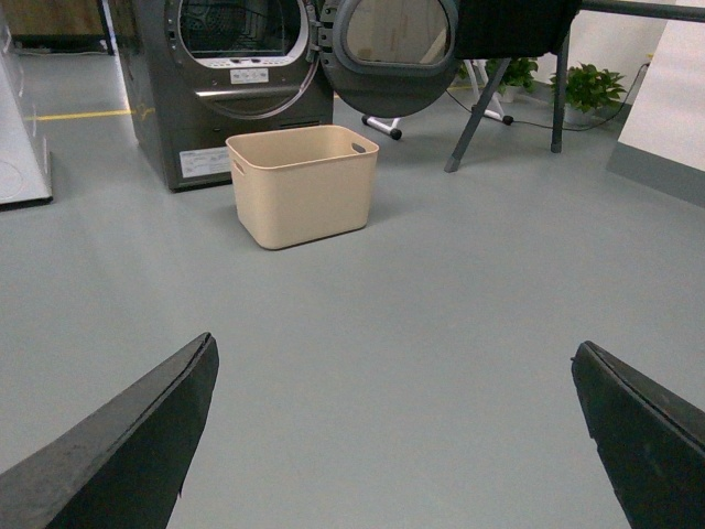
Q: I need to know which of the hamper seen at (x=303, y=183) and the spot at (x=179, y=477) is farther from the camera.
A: The hamper seen at (x=303, y=183)
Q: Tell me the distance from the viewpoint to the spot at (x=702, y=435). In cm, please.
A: ~7.0 centimeters
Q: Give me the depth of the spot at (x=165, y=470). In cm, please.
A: ~8.0 centimeters
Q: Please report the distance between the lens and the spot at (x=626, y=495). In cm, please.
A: ~8.6 centimeters
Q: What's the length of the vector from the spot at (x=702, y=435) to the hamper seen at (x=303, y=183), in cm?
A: ~109.2 centimeters
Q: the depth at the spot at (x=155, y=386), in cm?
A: ~7.9 centimeters
